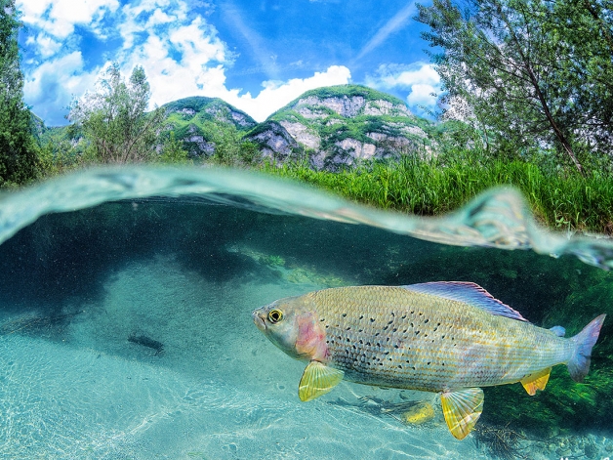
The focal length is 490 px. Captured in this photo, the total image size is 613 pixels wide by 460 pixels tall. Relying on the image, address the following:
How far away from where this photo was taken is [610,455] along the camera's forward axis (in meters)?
4.55

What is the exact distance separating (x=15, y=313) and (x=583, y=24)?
432 inches

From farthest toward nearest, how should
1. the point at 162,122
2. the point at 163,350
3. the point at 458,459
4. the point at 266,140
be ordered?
the point at 162,122, the point at 266,140, the point at 163,350, the point at 458,459

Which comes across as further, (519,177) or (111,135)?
(111,135)

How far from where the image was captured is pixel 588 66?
931 cm

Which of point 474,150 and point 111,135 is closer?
point 474,150

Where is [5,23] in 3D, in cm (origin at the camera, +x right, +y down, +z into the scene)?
(-1217, -832, 2021)

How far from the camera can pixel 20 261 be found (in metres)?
8.30

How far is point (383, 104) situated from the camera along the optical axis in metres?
17.3

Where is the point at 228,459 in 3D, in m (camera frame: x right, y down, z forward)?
(-0.65, 1.94, 4.17)

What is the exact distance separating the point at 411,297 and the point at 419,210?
3941 millimetres

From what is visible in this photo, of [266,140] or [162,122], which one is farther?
[162,122]

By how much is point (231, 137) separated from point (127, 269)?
30.5ft

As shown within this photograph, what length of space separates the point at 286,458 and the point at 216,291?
256cm

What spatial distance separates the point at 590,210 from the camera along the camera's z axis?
232 inches

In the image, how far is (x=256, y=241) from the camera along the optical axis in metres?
6.55

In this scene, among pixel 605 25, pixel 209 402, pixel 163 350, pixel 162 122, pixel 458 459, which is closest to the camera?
pixel 458 459

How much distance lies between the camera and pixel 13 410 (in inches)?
205

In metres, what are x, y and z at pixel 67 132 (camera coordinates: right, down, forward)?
(-8.73, -3.57, 18.24)

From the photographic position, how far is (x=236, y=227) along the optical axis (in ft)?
22.1

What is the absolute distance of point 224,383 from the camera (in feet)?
16.9

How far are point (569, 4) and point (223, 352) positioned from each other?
926cm

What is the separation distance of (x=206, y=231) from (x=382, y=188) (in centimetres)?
257
